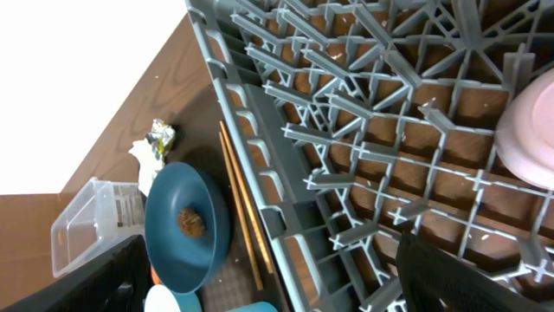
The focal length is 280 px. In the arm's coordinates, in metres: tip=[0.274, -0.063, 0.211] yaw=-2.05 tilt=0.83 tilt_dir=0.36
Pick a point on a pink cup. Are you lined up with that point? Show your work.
Pink cup: at (529, 130)
Spot straight below the gripper: (407, 213)
Gap right in the image ≈ 0.073 m
Gap up in the image ≈ 0.053 m
Image right, in the arm's axes = (cos(yaw), sin(yaw)) = (cos(-2.05), sin(-2.05)) = (-0.461, -0.887)
Image up, in the arm's axes = (-sin(yaw), cos(yaw)) = (0.887, -0.461)
Move = gap right * image right + gap up * image up = 0.073 * (-0.461, -0.887) + 0.053 * (0.887, -0.461) = (0.013, -0.089) m
New position = tip + move = (0.274, -0.063) + (0.013, -0.089) = (0.287, -0.152) m
Distance to move = sqrt(0.013^2 + (-0.089)^2) = 0.090 m
Lined up (within 0.02 m)? 0.090 >= 0.02, so no
